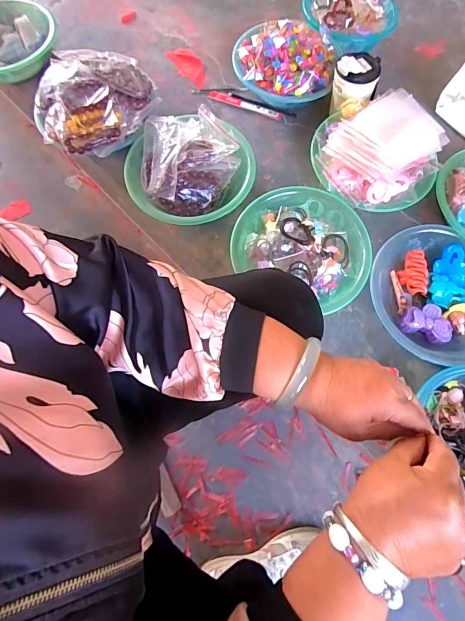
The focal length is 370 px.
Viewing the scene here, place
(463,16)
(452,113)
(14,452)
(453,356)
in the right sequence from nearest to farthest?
(14,452) → (453,356) → (452,113) → (463,16)

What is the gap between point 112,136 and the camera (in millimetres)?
691

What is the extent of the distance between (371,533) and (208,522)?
0.549 m

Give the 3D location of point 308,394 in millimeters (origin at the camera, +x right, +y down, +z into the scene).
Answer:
(69, 70, 332)

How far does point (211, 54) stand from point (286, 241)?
57.8 centimetres

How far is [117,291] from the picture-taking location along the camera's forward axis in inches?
12.77

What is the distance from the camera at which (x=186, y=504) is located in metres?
0.760

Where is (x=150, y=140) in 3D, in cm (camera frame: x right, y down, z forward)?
(-15.9, -33.8, 70.0)

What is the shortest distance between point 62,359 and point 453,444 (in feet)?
1.697

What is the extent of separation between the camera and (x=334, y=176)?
2.091 ft

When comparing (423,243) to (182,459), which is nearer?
(423,243)

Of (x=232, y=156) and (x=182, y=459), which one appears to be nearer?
(x=232, y=156)

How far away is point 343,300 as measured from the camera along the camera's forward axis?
23.49 inches

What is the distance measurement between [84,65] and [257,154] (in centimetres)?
37.1

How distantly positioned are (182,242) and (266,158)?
0.844 feet

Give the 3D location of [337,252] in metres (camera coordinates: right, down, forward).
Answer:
(0.189, -0.107, 0.630)

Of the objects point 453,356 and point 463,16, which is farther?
point 463,16

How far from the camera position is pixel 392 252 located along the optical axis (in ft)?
2.079

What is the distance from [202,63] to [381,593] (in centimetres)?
98.7

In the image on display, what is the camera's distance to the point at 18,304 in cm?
23.6

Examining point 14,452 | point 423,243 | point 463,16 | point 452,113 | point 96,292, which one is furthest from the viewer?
point 463,16

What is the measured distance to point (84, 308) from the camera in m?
0.298

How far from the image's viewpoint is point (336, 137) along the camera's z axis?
0.604 metres
